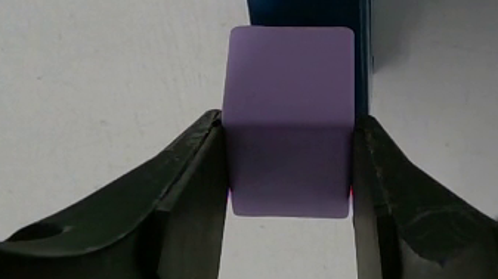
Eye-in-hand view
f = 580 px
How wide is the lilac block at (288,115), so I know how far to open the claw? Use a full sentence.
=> A gripper closing on the lilac block at (288,115) needs an opening of about 3.0 cm.
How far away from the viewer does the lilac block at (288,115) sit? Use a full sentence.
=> In camera coordinates, the lilac block at (288,115) has a depth of 13.4 cm.
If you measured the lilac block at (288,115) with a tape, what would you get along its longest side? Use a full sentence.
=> Measured along its longest side, the lilac block at (288,115) is about 4.9 cm.
